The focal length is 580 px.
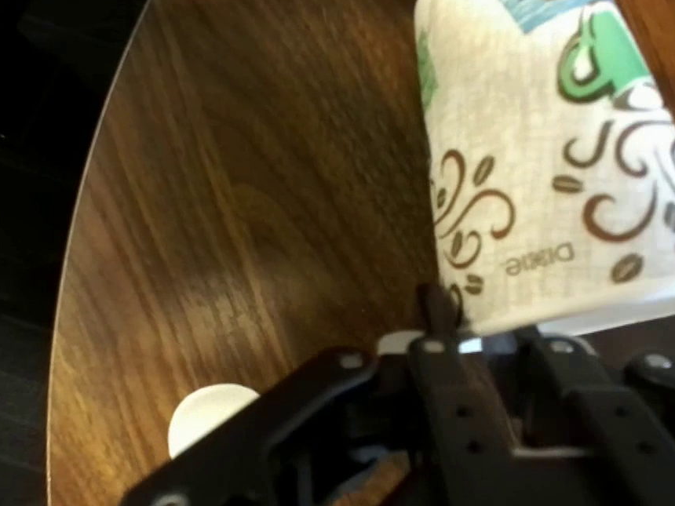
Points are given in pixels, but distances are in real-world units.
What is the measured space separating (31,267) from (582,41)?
127.0cm

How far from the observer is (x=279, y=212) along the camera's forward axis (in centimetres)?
21.3

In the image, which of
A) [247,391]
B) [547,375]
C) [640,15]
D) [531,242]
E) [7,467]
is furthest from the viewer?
[7,467]

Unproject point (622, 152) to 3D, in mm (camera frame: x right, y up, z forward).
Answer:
(67, 24, 133)

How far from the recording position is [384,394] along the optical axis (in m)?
0.12

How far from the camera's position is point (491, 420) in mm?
93

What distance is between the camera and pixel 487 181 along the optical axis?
0.15 metres

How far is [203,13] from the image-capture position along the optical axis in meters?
0.22

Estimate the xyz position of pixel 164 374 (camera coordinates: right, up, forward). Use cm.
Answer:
(-6.1, -4.3, 20.4)

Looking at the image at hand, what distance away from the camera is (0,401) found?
119.9cm

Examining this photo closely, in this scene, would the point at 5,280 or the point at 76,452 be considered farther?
the point at 5,280

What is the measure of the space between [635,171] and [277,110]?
130 millimetres

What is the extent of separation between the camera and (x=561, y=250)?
0.436ft

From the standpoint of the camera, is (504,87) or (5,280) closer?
(504,87)

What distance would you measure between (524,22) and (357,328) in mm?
114

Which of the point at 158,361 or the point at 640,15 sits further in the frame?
the point at 640,15

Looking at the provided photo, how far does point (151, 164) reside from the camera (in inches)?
8.35

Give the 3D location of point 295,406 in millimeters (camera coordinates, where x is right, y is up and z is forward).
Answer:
(-8, -28, 105)

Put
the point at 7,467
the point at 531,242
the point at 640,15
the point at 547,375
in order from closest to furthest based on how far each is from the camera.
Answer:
the point at 547,375
the point at 531,242
the point at 640,15
the point at 7,467

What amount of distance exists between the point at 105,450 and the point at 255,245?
8.7cm

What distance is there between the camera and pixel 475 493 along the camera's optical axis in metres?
0.07

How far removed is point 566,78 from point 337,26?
0.11 m

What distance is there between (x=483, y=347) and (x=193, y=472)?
92 mm
